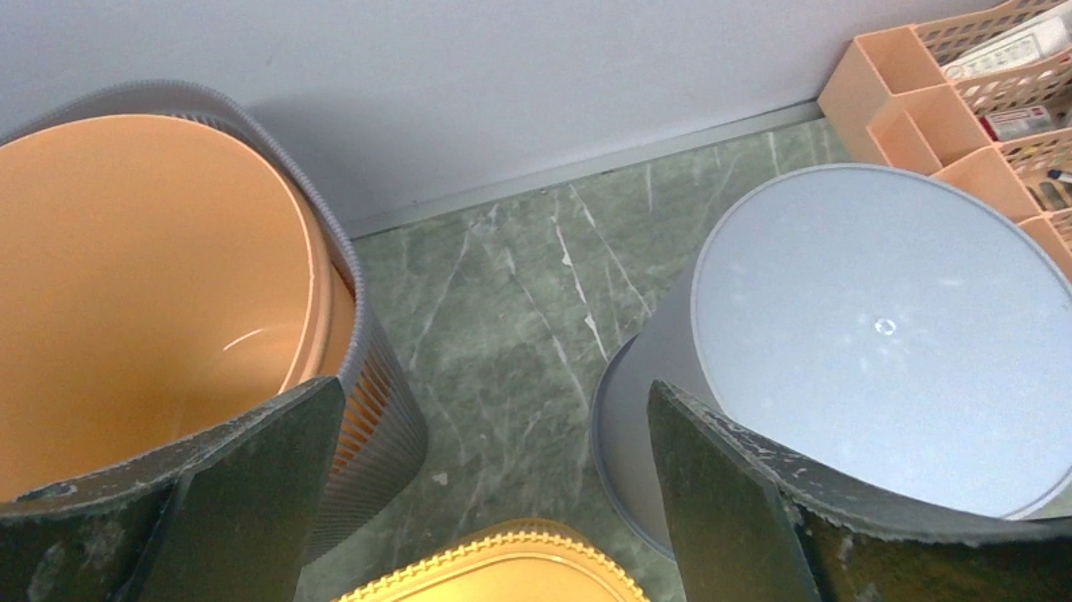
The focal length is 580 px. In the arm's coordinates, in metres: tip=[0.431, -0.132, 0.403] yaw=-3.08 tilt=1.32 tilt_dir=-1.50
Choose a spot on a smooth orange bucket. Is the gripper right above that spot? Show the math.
Smooth orange bucket: at (112, 291)
Where the gripper would land: (526, 526)
Offset right in the picture ~ -0.287 m
Offset up in the picture ~ 0.137 m
Picture right, in the arm's axes = (cos(yaw), sin(yaw)) = (cos(-3.08), sin(-3.08)) = (-0.998, -0.062)
Picture up, in the arm's axes = (-sin(yaw), cos(yaw)) = (0.062, -0.998)
Move = offset right * picture right + offset up * picture up = -0.287 * (-0.998, -0.062) + 0.137 * (0.062, -0.998) = (0.295, -0.119) m
Goal = tip + move = (0.431, -0.132) + (0.295, -0.119) = (0.726, -0.251) m
Distance to move = sqrt(0.295**2 + (-0.119)**2) = 0.318 m
Lined up (within 0.02 m)? 0.318 >= 0.02, so no
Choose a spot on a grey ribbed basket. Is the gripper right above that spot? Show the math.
Grey ribbed basket: at (382, 397)
Where the gripper would land: (526, 526)
Offset right in the picture ~ -0.078 m
Offset up in the picture ~ 0.051 m
Picture right, in the arm's axes = (cos(yaw), sin(yaw)) = (cos(-3.08), sin(-3.08)) = (-0.998, -0.062)
Picture up, in the arm's axes = (-sin(yaw), cos(yaw)) = (0.062, -0.998)
Move = offset right * picture right + offset up * picture up = -0.078 * (-0.998, -0.062) + 0.051 * (0.062, -0.998) = (0.081, -0.046) m
Goal = tip + move = (0.431, -0.132) + (0.081, -0.046) = (0.512, -0.178) m
Distance to move = sqrt(0.081**2 + (-0.046)**2) = 0.093 m
Lined up (within 0.02 m)? 0.093 >= 0.02, so no
